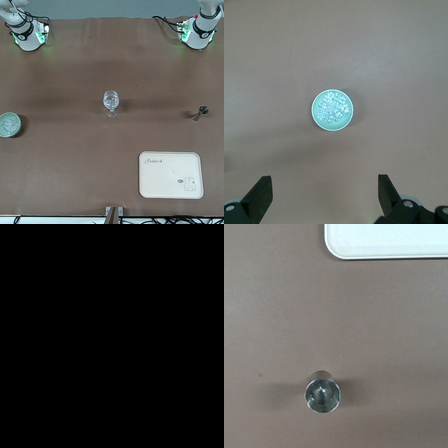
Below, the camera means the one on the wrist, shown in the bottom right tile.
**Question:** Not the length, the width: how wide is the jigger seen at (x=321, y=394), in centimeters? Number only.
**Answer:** 5.0

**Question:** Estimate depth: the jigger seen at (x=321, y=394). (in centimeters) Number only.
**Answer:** 51.2

